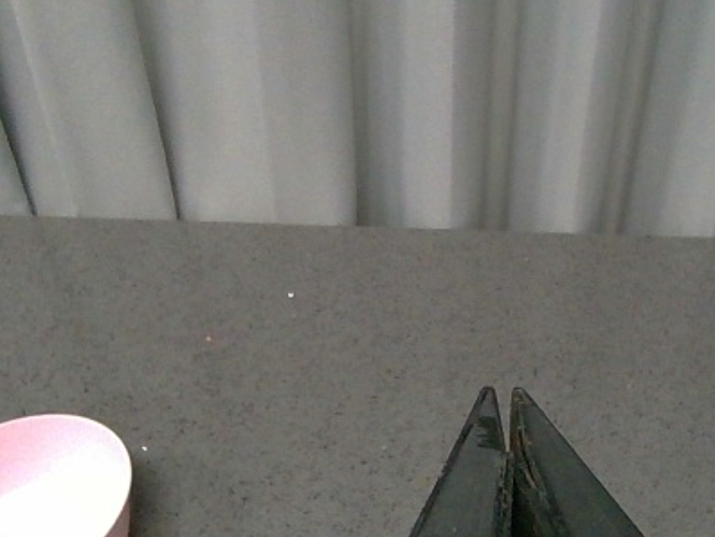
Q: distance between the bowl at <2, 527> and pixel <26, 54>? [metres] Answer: 0.383
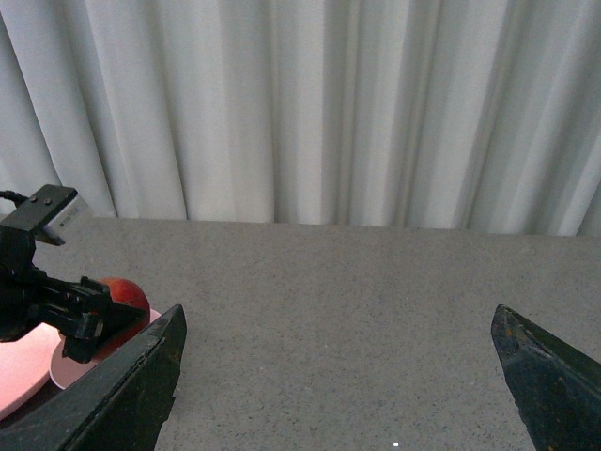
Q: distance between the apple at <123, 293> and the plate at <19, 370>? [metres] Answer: 0.188
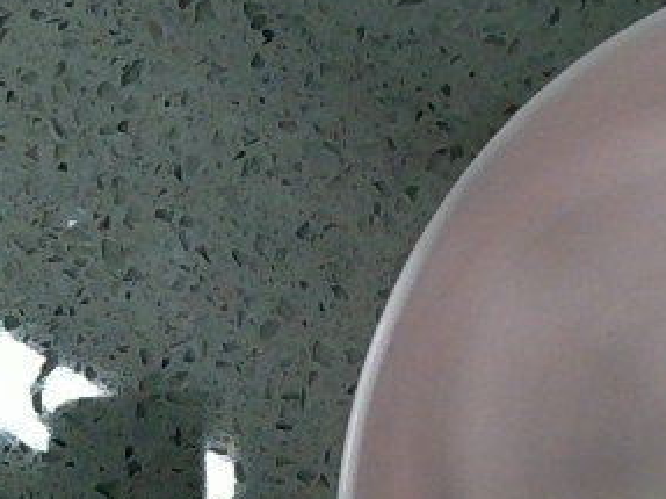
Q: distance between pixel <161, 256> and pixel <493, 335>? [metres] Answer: 0.048
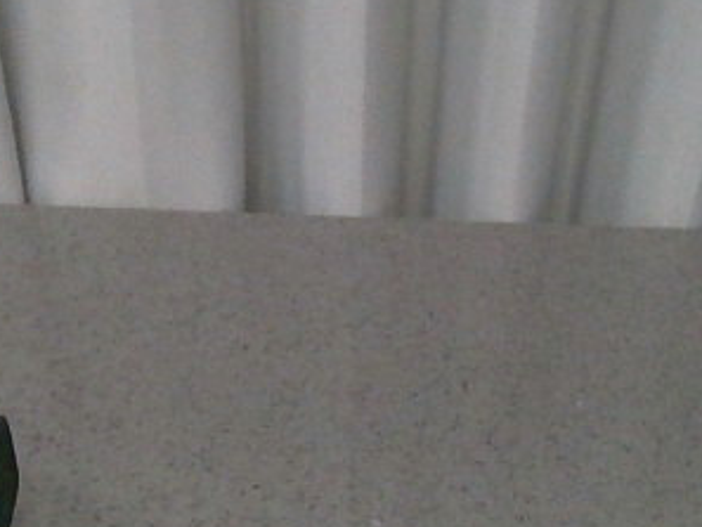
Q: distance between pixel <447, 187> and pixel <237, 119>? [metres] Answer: 0.179
